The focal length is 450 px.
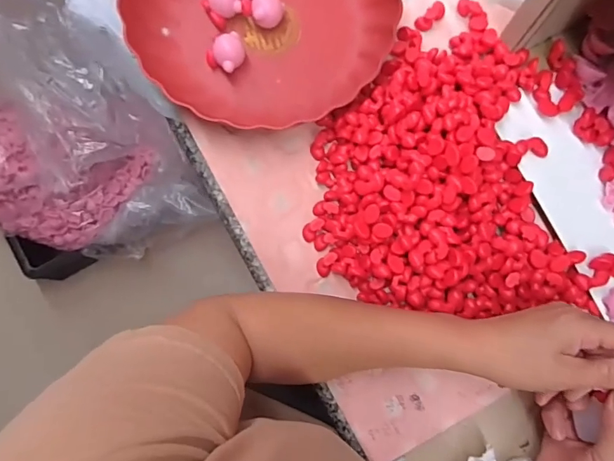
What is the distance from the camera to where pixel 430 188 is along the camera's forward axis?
0.384 m

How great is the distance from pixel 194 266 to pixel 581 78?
4.087 feet

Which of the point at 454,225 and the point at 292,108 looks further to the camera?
the point at 292,108

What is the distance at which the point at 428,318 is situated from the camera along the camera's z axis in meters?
0.347

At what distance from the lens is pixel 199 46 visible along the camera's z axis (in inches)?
17.95

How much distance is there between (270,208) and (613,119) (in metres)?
0.314

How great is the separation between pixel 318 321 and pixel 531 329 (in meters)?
0.160

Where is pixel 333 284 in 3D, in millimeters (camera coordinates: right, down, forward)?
(25, 51, 413)

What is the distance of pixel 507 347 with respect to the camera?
317 millimetres

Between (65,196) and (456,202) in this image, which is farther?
(65,196)

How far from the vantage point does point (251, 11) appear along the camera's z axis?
432 millimetres

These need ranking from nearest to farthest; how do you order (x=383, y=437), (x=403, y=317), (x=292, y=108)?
(x=403, y=317) < (x=383, y=437) < (x=292, y=108)

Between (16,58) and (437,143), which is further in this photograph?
(16,58)

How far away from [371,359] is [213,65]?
0.308 m

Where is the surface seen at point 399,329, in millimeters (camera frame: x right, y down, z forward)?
(75, 80, 355)

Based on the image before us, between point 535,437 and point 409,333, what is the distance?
6.29 inches

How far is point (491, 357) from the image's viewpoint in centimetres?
32.0

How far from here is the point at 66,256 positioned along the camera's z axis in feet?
3.463

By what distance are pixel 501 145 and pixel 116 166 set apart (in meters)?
0.887

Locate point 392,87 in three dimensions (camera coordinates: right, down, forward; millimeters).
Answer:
(77, -125, 406)

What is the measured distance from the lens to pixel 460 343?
0.332 m

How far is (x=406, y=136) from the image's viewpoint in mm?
394

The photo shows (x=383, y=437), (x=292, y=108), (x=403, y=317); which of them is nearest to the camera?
(x=403, y=317)
